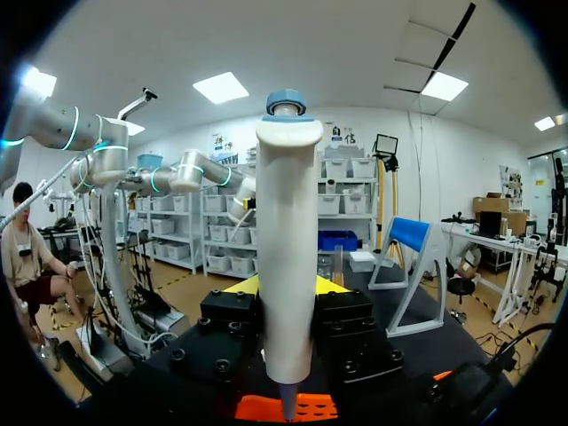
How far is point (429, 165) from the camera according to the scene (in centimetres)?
229.7

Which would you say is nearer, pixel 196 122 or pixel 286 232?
pixel 286 232

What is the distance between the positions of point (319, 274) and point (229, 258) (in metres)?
2.07

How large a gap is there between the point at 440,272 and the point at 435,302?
0.763ft

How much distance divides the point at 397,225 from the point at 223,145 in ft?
10.19

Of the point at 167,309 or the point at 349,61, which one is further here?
the point at 349,61

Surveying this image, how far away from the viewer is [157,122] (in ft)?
8.79

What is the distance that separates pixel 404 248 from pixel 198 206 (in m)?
2.99

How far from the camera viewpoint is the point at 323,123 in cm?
265.5

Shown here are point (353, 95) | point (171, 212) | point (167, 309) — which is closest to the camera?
point (167, 309)

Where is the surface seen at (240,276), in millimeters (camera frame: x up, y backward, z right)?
(-945, -2382, -638)

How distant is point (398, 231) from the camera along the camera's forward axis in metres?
0.50

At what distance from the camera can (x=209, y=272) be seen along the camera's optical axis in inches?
103.66

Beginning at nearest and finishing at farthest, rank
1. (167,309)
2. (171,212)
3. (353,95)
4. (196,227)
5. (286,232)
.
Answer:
1. (286,232)
2. (167,309)
3. (353,95)
4. (171,212)
5. (196,227)

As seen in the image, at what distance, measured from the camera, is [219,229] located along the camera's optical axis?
250.6 cm

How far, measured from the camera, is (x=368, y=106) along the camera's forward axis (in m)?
2.47

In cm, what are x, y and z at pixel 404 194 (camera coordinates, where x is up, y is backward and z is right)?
(18.4, -240.4, 173.5)

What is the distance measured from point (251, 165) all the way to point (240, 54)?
1406 millimetres

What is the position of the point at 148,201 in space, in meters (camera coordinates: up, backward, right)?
(0.116, -2.832, -2.628)

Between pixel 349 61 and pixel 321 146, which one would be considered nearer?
pixel 349 61

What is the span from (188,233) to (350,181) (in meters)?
2.87

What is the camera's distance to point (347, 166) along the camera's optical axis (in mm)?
2163

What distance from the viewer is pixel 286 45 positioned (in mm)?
1357
